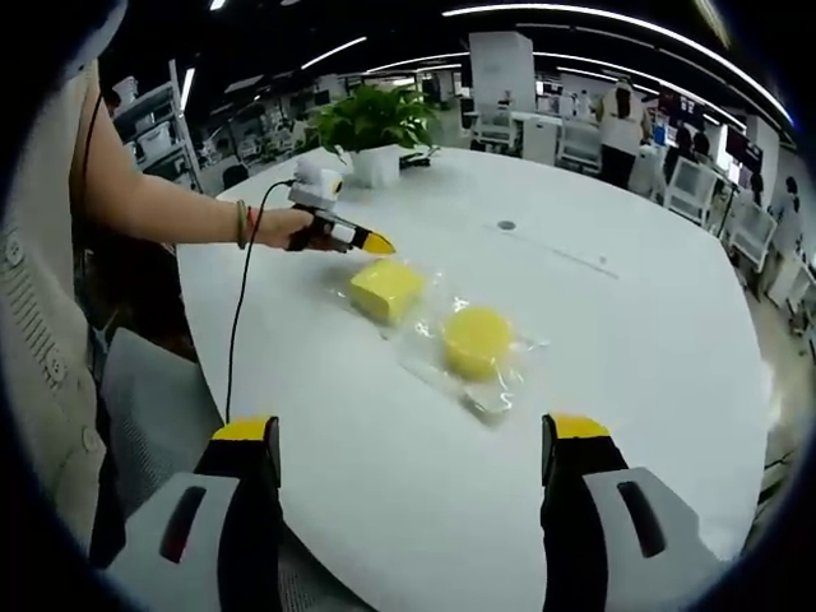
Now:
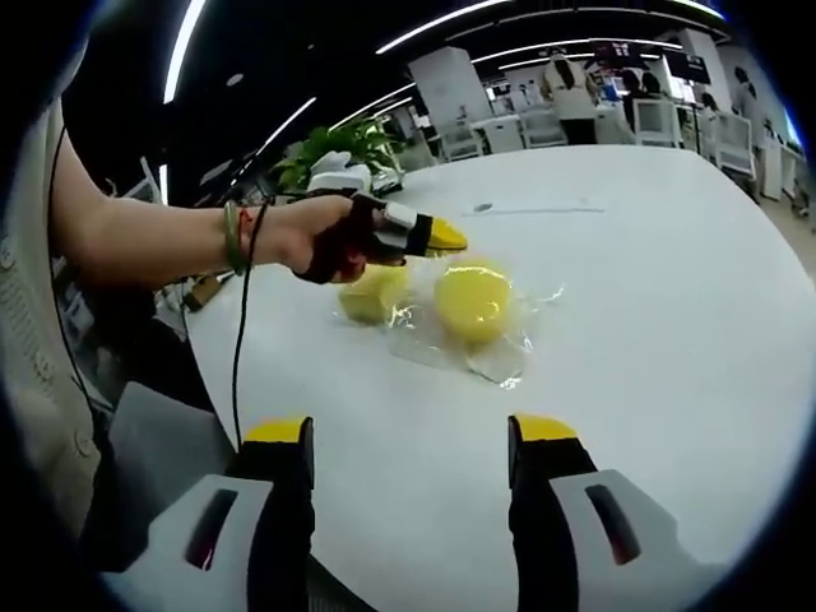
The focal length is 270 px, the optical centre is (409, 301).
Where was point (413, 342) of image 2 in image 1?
[415, 356]
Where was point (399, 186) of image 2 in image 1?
[427, 162]
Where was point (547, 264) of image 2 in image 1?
[551, 319]
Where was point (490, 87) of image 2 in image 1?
[541, 81]
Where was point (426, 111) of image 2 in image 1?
[470, 84]
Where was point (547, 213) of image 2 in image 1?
[565, 259]
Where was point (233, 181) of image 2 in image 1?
[257, 97]
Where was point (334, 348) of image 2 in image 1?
[336, 335]
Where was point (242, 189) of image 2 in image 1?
[264, 106]
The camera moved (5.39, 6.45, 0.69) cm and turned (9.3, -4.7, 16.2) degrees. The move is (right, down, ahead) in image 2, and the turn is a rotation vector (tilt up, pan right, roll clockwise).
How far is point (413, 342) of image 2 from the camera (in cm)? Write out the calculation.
Match in image 1: (415, 356)
Lens distortion: small
Without the rotation = (415, 356) rotated by (-9.3, 4.7, -16.2) degrees = (460, 396)
Parallax in y = 396 - 342 = 54 px
Pixels from centre = 396 - 301 = 95 px
Depth = (focal length · move down - pixels from centre · move ahead) / parallax = (270 · 6.45 - 95 · 0.69) / 54 = (1741.5 - 65.55) / 54 = 1675.95 / 54 = 31.0 cm
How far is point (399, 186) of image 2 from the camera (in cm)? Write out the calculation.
Match in image 1: (427, 162)
Lens distortion: too large to triangulate
Depth ≈ 95.2 cm
